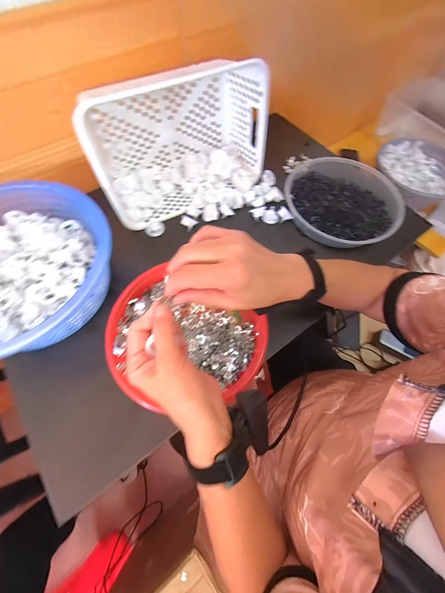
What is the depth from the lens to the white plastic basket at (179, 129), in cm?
43.6
